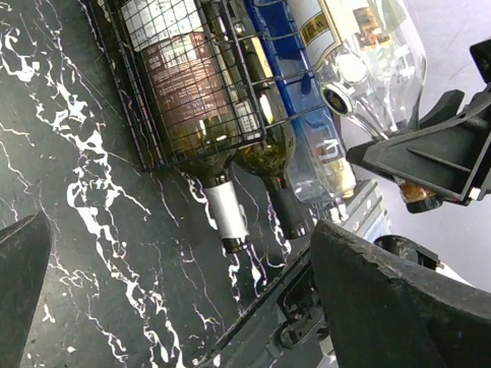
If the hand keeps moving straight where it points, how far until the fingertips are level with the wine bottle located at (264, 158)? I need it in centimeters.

23.0 centimeters

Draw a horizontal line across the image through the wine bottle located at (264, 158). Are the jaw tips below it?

yes

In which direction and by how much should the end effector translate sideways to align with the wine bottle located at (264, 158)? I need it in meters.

right 0.090 meters

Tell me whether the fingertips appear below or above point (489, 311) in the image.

above

